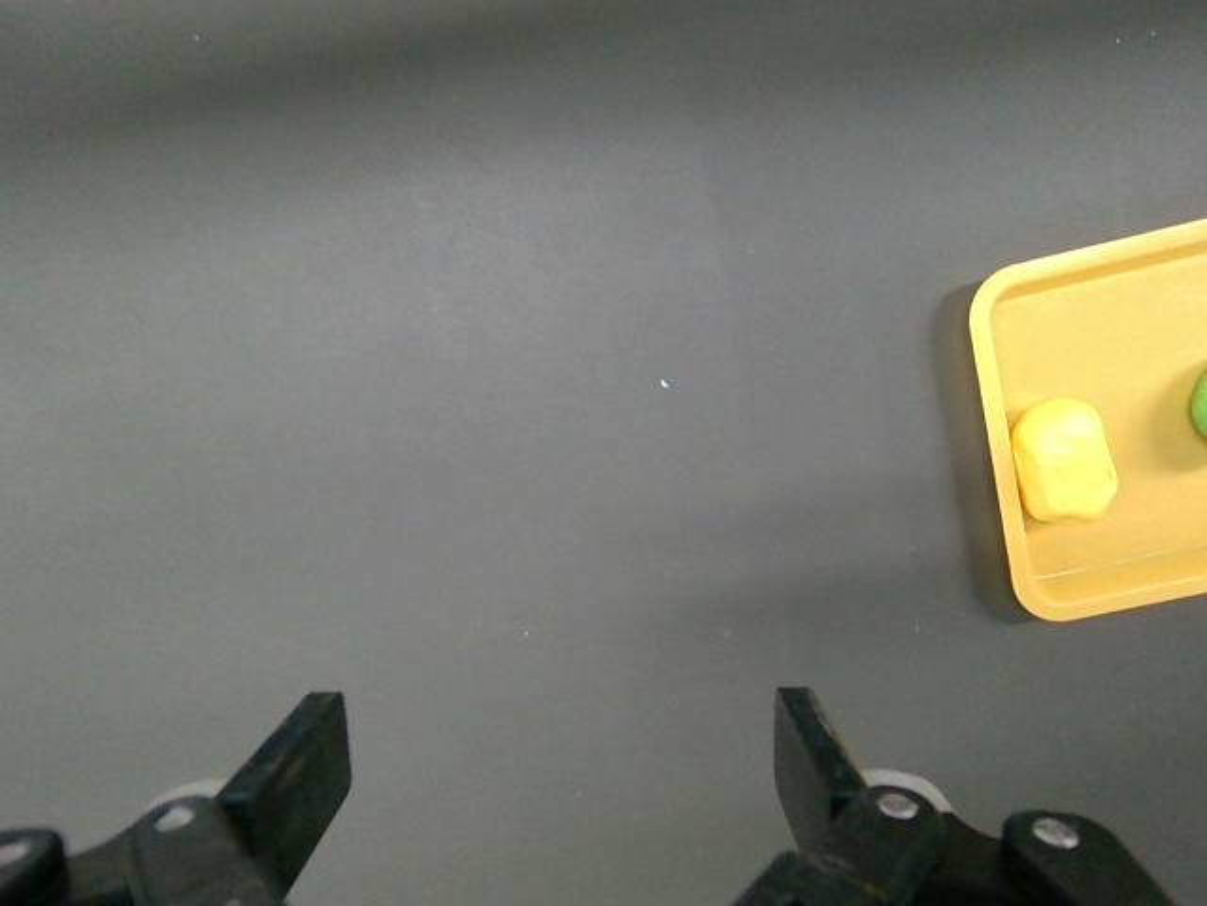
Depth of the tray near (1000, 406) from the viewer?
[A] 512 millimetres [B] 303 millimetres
[A] 512 millimetres
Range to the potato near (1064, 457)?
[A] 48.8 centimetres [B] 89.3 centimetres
[A] 48.8 centimetres
